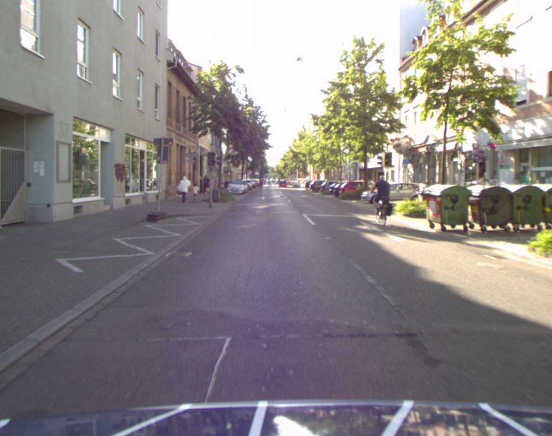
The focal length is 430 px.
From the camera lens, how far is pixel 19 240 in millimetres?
9980

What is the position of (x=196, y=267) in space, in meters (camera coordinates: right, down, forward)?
(-1.58, 0.95, 8.47)

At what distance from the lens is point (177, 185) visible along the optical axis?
2994 cm

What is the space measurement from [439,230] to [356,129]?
20705mm

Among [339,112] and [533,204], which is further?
[339,112]

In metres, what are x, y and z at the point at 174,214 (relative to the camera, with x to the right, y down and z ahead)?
(-4.26, -0.16, 17.86)

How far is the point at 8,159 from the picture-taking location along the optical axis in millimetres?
12065

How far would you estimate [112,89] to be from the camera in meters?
16.6

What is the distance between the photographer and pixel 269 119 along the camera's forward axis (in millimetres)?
55623

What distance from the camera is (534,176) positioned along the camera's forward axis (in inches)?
815

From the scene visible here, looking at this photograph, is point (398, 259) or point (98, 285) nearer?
point (98, 285)

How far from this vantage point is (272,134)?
53.3 metres

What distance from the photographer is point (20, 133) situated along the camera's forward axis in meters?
12.1

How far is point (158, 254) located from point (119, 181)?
9177mm

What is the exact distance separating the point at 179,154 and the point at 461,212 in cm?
2181

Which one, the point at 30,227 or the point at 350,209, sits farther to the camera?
the point at 350,209

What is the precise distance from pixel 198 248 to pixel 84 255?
2.85m

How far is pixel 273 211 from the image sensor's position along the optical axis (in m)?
20.5

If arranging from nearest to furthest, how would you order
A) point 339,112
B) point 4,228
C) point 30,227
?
1. point 4,228
2. point 30,227
3. point 339,112

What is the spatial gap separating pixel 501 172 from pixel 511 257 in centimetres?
1573

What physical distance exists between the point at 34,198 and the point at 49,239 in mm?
2529

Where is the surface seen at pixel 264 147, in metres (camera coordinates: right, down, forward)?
(-1.51, -8.80, 52.63)

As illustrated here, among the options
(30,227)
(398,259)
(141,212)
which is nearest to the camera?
(398,259)
